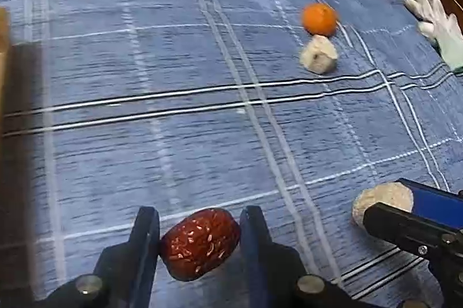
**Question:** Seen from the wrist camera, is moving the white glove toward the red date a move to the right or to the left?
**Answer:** left

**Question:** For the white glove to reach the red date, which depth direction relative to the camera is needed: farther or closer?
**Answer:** closer

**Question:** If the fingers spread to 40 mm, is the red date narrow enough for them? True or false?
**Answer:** true

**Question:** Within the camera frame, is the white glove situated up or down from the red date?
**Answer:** up

